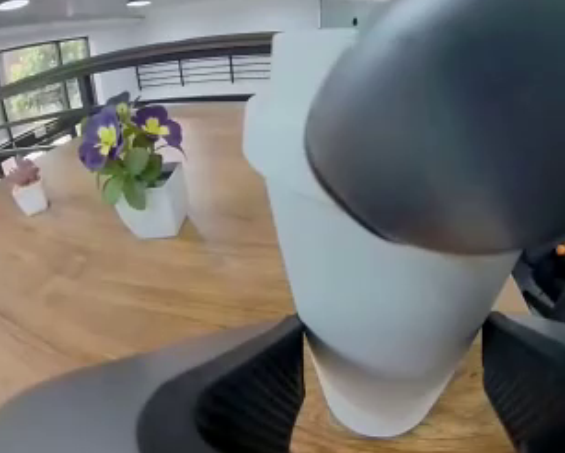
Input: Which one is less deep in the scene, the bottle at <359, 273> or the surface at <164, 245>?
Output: the bottle at <359, 273>
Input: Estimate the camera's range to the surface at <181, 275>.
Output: 284 mm
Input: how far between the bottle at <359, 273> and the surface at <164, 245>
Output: 307 mm
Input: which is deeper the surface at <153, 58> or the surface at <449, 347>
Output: the surface at <153, 58>
